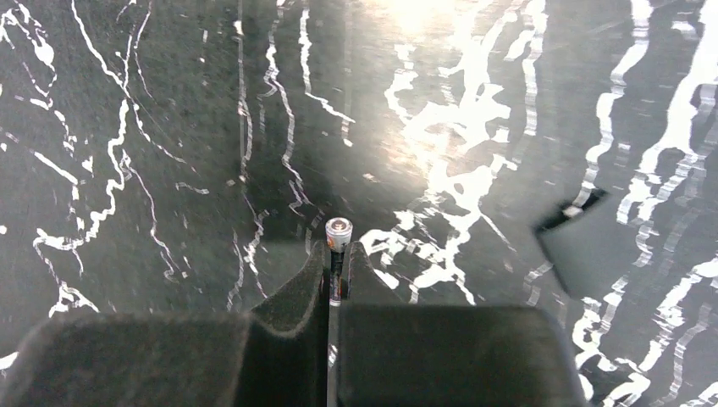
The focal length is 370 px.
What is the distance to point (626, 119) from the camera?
0.534 ft

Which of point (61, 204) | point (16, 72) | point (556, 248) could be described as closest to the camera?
point (16, 72)

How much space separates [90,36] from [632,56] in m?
0.210

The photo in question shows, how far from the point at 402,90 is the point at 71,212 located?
0.491 ft

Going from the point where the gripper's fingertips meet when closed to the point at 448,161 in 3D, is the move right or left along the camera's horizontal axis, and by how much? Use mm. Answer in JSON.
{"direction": "right", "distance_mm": 47}

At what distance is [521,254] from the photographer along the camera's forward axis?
7.51 inches

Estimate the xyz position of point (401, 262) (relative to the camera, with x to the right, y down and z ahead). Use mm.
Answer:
(21, 28, 185)

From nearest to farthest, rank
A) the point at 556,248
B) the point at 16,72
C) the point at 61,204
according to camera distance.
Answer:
1. the point at 16,72
2. the point at 61,204
3. the point at 556,248

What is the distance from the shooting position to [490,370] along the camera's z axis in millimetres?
31

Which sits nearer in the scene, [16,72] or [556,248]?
[16,72]

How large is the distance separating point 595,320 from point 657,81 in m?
0.137

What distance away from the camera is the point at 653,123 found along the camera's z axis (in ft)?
0.541

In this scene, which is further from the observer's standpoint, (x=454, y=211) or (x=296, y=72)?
(x=454, y=211)

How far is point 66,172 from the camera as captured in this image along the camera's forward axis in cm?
14.8

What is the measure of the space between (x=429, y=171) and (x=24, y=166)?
167 mm

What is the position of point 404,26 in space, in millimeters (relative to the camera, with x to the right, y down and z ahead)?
(17, -68, 137)

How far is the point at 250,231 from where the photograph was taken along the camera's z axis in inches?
6.65

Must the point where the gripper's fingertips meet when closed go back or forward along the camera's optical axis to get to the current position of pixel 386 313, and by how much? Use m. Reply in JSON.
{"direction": "back", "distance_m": 0.115}

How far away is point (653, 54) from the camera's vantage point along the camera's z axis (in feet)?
0.496

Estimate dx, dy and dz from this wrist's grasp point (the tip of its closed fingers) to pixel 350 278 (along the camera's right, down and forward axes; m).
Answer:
(0.005, 0.002, -0.048)

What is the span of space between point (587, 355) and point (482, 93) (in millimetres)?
189

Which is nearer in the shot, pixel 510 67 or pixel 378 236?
pixel 510 67

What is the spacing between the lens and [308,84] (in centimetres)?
14.3

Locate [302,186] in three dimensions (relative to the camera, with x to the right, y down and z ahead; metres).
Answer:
(-0.025, -0.009, 0.162)

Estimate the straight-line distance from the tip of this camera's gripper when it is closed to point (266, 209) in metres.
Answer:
0.041

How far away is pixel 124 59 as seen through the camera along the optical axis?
13.3cm

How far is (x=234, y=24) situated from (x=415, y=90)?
72 mm
